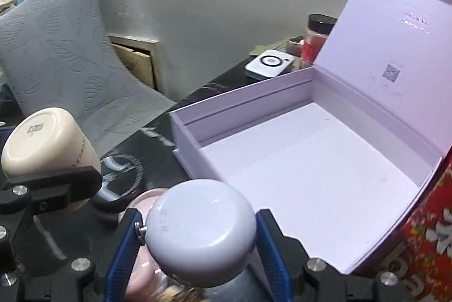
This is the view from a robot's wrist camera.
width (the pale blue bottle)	5 centimetres
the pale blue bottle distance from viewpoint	10 centimetres
